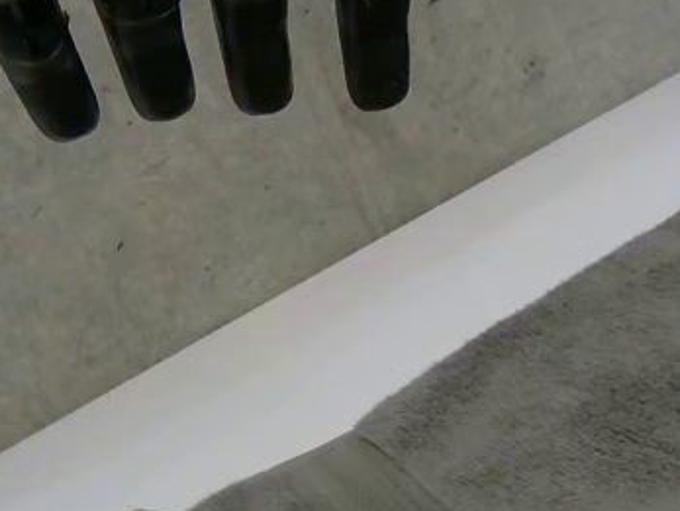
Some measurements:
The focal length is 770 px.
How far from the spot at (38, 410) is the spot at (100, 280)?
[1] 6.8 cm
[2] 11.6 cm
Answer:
[2] 11.6 cm
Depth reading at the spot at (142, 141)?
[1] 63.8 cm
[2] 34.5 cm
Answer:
[1] 63.8 cm
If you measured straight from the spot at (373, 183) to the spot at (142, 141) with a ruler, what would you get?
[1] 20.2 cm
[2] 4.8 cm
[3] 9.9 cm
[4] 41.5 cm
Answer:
[1] 20.2 cm
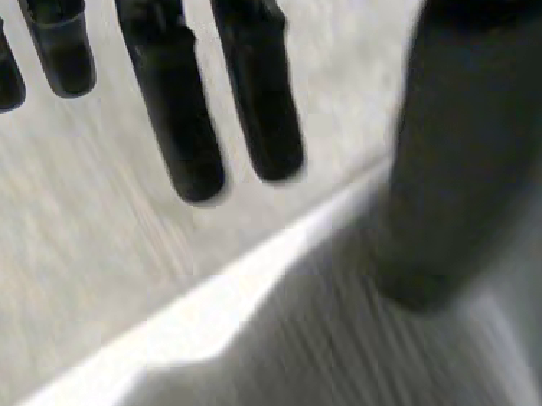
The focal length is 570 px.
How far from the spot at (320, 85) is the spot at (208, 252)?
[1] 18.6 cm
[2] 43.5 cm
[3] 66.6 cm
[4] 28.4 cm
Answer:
[4] 28.4 cm
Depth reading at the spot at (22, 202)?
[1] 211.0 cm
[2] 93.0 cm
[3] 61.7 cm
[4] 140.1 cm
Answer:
[3] 61.7 cm
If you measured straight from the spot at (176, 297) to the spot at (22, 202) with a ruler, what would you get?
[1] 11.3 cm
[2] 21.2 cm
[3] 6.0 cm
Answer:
[2] 21.2 cm
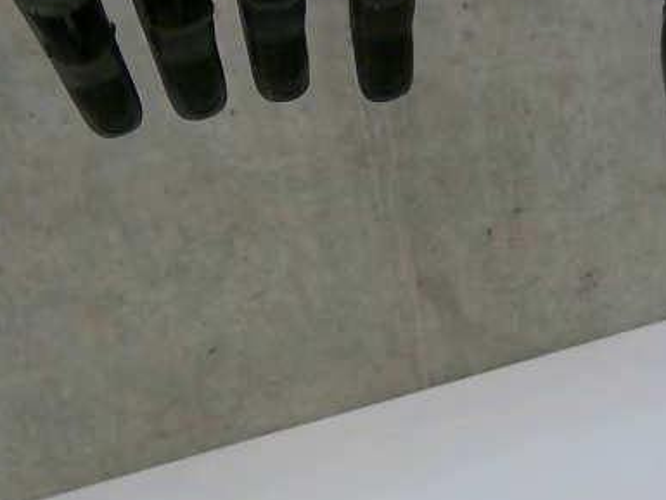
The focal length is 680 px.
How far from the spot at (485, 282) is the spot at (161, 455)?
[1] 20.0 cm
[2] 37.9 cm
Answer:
[2] 37.9 cm
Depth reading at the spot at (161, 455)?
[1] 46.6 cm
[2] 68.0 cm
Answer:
[2] 68.0 cm
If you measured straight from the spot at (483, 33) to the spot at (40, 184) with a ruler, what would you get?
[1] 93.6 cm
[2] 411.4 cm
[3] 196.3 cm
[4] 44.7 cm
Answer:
[4] 44.7 cm
